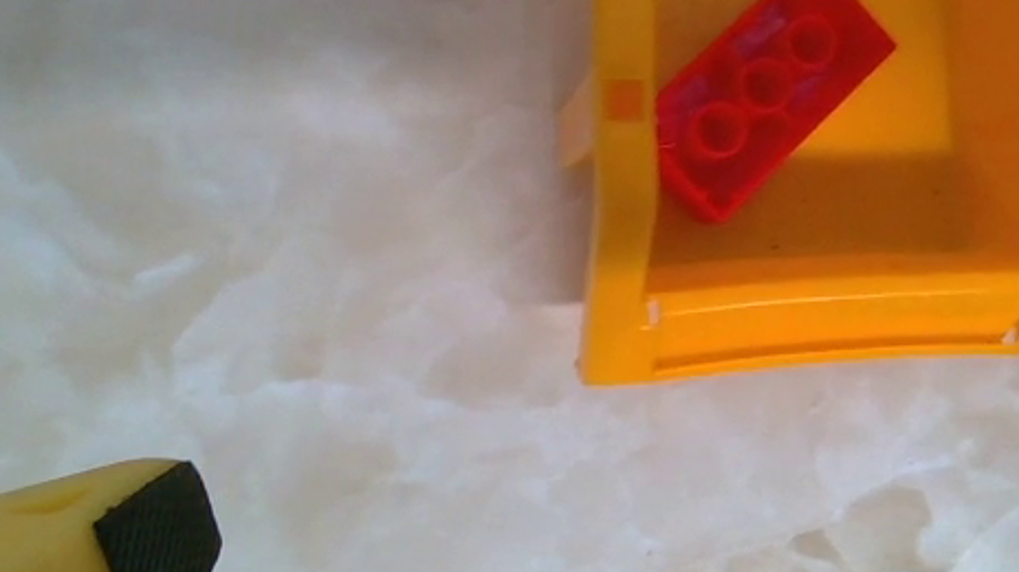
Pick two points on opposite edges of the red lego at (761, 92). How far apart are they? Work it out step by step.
Real size ~ 3.2 cm
Opposite edges: (714, 45), (806, 137)
Size in pixels = sqrt((806 - 714)**2 + (137 - 45)**2) = 130 px
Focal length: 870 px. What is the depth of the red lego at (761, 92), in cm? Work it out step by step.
Distance from the camera = focal length * real size / size in pixels = 870 * 3.2 / 130 = 21.4 cm
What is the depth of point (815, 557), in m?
0.228
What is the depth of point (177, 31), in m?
0.207
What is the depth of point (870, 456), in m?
0.233
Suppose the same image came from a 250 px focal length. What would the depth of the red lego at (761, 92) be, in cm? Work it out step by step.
Distance from the camera = focal length * real size / size in pixels = 250 * 3.2 / 130 = 6.2 cm
